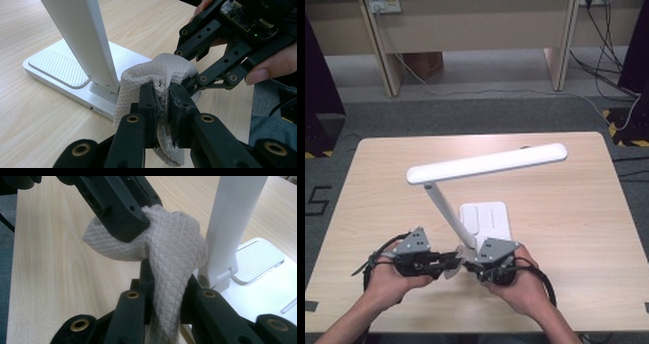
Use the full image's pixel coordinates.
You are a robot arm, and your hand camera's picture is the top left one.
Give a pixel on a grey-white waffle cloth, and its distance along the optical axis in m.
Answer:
(165,68), 0.100 m

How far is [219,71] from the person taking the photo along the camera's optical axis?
0.413 feet

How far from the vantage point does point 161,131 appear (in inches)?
3.59

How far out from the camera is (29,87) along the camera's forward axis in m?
0.203

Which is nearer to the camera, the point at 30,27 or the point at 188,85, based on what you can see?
the point at 188,85

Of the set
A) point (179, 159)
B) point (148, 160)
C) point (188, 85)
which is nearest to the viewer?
point (179, 159)

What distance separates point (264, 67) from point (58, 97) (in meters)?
0.228

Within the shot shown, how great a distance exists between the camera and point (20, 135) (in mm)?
164

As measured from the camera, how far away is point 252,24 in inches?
4.72

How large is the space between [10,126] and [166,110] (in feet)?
0.606

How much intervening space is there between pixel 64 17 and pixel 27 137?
0.148m

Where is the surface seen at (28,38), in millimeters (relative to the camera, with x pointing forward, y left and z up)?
(263, 209, 79)

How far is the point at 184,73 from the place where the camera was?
0.104 meters

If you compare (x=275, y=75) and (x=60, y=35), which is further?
(x=60, y=35)

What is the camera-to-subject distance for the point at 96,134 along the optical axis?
0.177 m

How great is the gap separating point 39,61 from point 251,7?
0.247 m

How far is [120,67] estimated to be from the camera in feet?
0.759

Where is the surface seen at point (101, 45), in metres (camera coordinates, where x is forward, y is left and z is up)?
(0.101, 0.031, 0.026)
